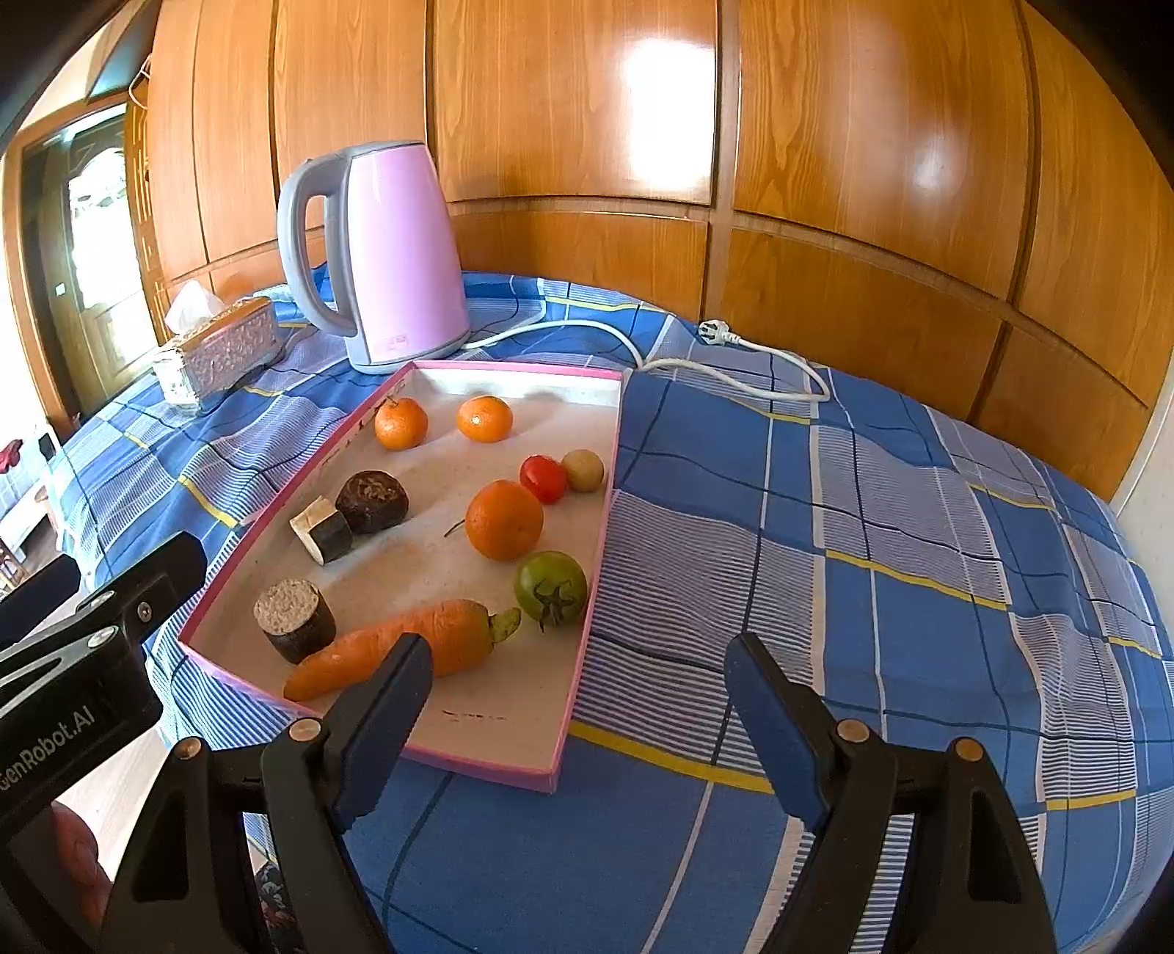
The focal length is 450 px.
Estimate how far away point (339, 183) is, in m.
0.29
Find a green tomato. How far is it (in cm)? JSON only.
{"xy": [551, 588], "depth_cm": 18.9}
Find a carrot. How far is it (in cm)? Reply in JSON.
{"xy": [455, 634], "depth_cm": 17.1}
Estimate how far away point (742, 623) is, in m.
0.21
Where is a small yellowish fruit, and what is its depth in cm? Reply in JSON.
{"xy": [584, 470], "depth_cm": 26.7}
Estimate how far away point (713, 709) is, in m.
0.17
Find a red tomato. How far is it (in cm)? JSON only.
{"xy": [544, 478], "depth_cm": 25.8}
